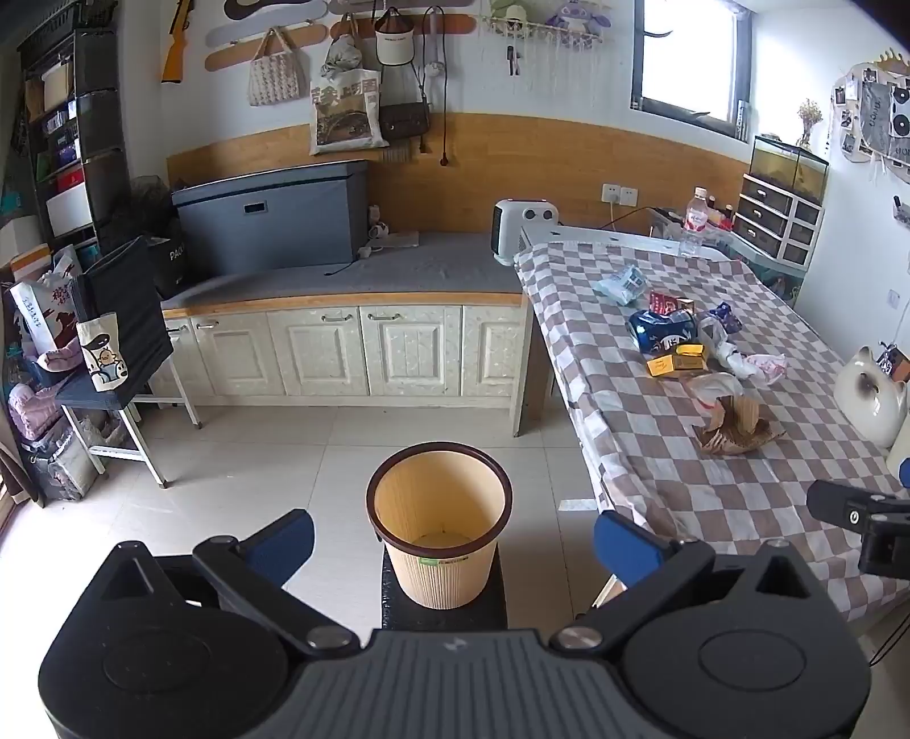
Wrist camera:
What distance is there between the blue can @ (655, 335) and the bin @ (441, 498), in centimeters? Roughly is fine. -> 52
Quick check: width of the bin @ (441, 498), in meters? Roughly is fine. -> 0.23
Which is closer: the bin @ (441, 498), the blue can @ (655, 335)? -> blue can
